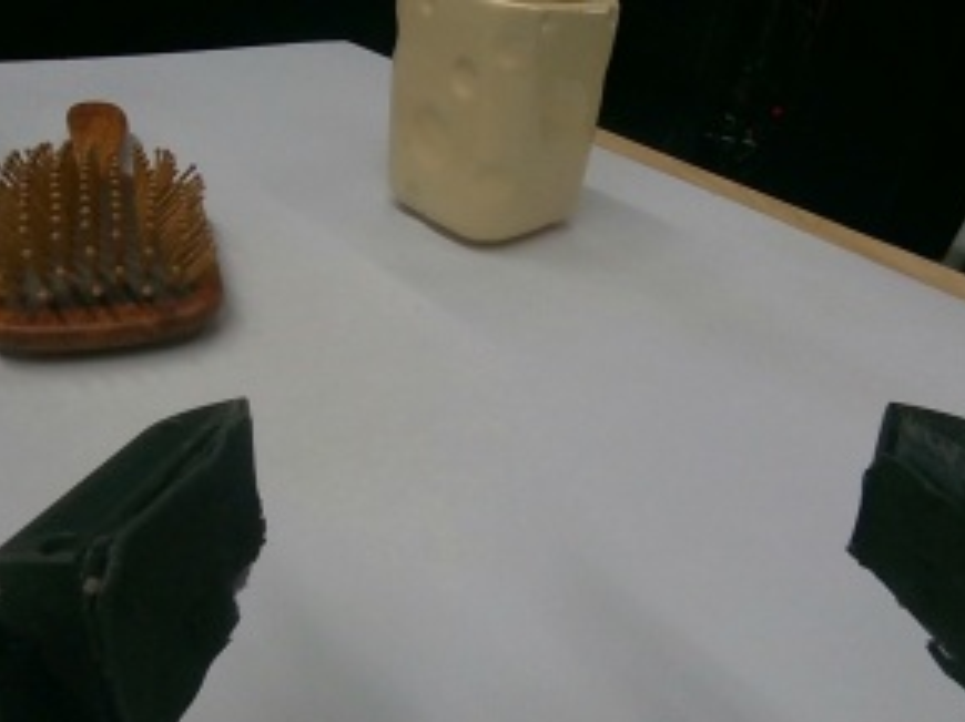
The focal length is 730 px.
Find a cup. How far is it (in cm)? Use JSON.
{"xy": [500, 114], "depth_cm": 31.7}
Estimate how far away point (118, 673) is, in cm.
6.3
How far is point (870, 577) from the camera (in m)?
0.218
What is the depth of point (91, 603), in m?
0.060
